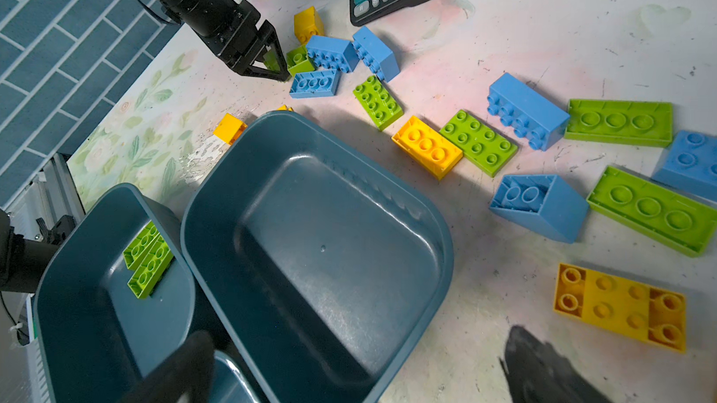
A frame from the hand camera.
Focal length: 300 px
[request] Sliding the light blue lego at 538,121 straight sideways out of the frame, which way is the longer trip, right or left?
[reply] Left
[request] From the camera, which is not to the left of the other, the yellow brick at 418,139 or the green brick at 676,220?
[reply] The green brick
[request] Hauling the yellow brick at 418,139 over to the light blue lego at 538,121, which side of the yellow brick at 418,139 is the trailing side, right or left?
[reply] Left
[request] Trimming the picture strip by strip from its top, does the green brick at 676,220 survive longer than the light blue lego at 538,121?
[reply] Yes
